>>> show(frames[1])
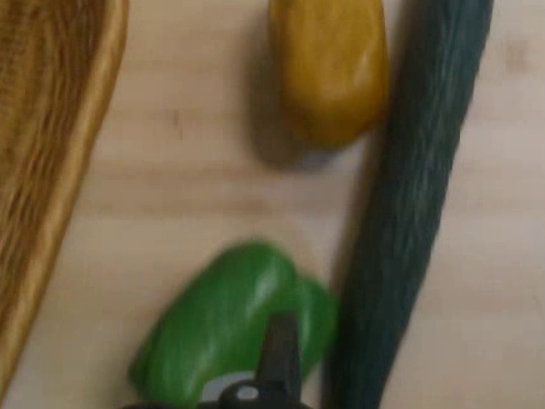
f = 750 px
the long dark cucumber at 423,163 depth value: 355 millimeters.
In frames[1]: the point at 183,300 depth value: 333 millimeters.
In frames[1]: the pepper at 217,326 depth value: 321 millimeters.
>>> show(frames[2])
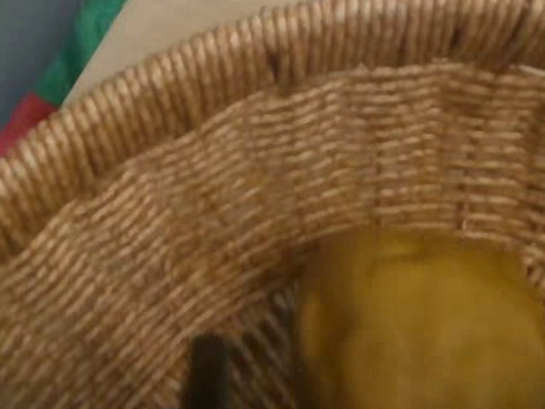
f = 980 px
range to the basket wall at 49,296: 230 millimeters.
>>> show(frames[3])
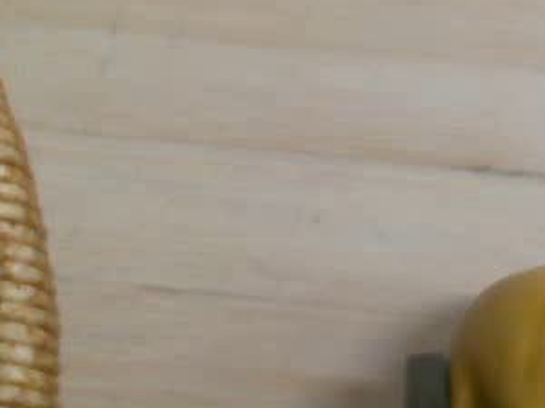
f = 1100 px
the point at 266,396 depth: 232 millimeters.
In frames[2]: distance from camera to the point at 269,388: 255 millimeters.
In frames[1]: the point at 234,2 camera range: 404 millimeters.
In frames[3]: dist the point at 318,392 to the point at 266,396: 11 millimeters.
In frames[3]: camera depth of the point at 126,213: 243 millimeters.
